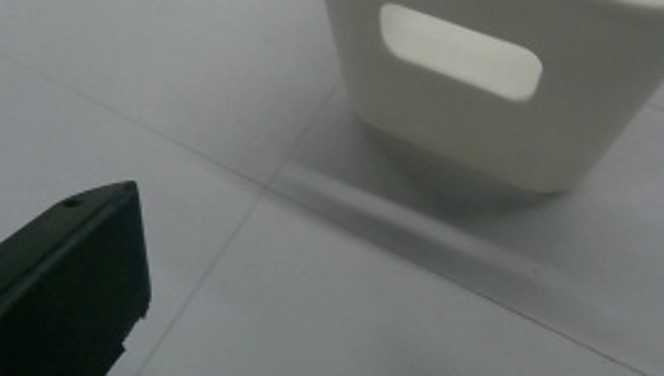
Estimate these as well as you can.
Is the surface at (189, 35) in front of the surface at (225, 245), as seen from the camera?
A: Yes B: No
=> B
From where the camera sits, does the surface at (164, 206) lie nearer than the surface at (152, 30)?
A: Yes B: No
=> A
which is nearer, the surface at (372, 321) or the slot handle at pixel (457, 52)
A: the slot handle at pixel (457, 52) B: the surface at (372, 321)
=> B
